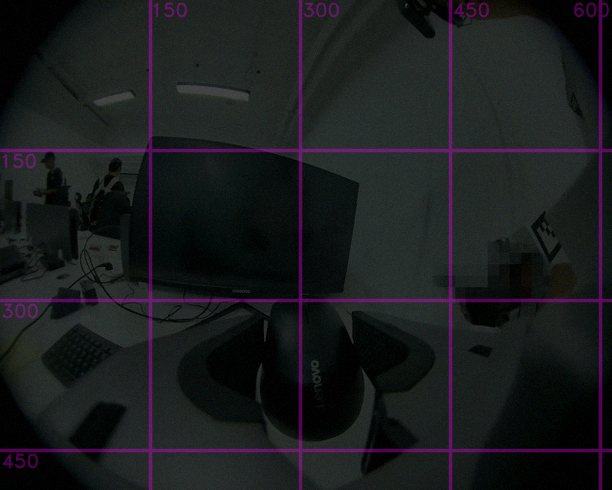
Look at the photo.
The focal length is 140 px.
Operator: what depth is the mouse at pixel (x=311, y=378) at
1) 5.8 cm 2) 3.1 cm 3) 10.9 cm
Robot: 1
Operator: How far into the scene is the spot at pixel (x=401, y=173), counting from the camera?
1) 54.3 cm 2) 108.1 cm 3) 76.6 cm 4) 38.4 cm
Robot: 1
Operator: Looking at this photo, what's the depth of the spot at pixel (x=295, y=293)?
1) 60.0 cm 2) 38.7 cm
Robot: 2
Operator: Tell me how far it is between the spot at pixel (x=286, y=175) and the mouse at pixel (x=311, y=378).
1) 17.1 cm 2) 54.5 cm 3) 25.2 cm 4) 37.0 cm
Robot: 4
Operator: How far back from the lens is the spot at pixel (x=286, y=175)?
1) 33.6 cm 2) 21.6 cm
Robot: 1
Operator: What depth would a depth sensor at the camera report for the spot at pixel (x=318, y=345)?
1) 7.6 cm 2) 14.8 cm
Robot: 1
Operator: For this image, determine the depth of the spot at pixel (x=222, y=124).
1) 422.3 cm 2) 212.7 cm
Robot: 2
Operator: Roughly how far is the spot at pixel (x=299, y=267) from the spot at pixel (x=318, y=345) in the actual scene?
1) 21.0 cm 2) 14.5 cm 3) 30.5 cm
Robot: 3
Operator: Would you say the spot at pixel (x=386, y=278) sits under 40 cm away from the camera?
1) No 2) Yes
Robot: 1
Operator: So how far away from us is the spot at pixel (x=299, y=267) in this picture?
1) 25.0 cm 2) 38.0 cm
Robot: 2
